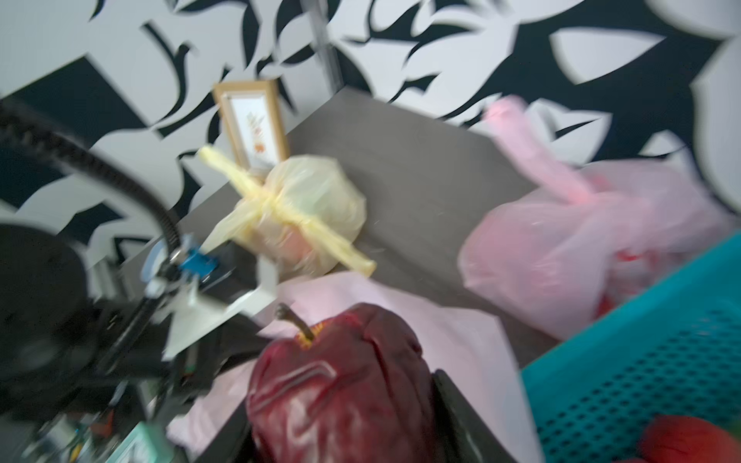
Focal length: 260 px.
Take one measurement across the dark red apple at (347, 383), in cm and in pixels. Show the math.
Actual size ~ 5.0 cm
Opposite edges: (249, 383), (432, 383)
Size in pixels = 432 - 249 = 183 px
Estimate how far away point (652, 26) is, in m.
0.316
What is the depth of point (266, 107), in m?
0.490
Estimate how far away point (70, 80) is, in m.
0.446
